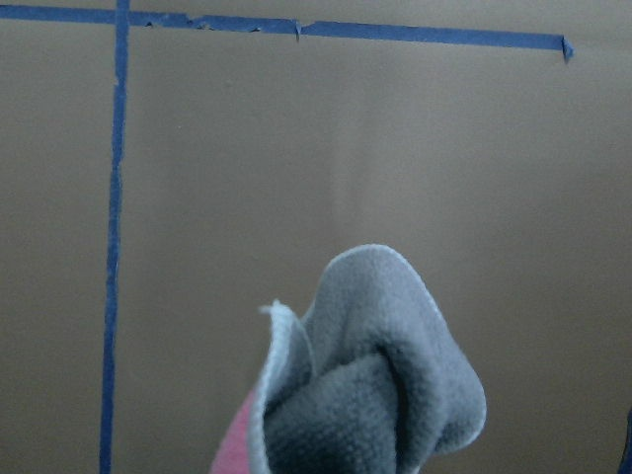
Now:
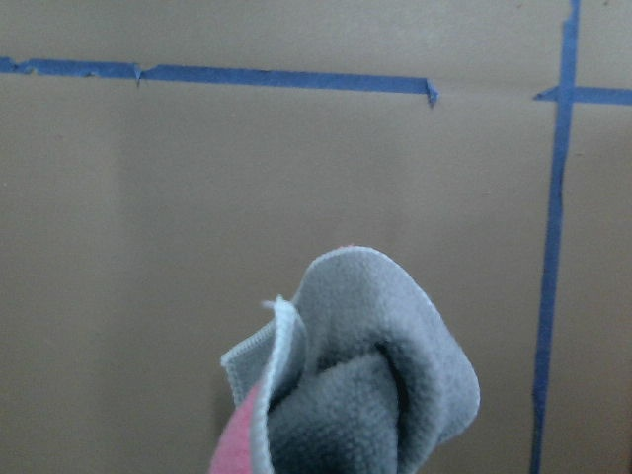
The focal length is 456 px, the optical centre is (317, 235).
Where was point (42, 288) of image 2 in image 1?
[208, 218]
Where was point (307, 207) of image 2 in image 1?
[444, 154]
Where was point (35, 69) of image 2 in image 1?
[207, 24]
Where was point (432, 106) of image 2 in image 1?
[565, 63]
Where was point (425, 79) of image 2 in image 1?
[561, 36]
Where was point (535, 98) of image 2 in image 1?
out of view
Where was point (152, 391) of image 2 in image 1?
[298, 311]
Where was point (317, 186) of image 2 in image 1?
[454, 134]
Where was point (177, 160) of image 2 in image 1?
[329, 108]
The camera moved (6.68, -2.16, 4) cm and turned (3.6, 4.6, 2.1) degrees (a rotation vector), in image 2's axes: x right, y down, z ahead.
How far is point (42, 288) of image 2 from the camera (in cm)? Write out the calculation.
Same point in image 1: (208, 218)
Lens distortion: small
With the camera's turn undone = (208, 218) rotated by (-3.6, -4.6, -2.1) degrees = (168, 251)
Shift in x = 168 - 42 = 126 px
Pixels from centre = 168 - 317 = -149 px
Depth = (focal length × move right - pixels from centre × move ahead) / shift = (456 × 6.68 - (-149) × 4) / 126 = (3046.08 - (-596)) / 126 = 3642.08 / 126 = 28.9 cm
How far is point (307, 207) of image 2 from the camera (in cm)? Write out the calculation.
Same point in image 1: (444, 154)
Lens distortion: small
With the camera's turn undone = (444, 154) rotated by (-3.6, -4.6, -2.1) degrees = (402, 181)
Shift in x = 402 - 307 = 95 px
Pixels from centre = 402 - 317 = 85 px
Depth = (focal length × move right - pixels from centre × move ahead) / shift = (456 × 6.68 - 85 × 4) / 95 = (3046.08 - 340) / 95 = 2706.08 / 95 = 28.5 cm
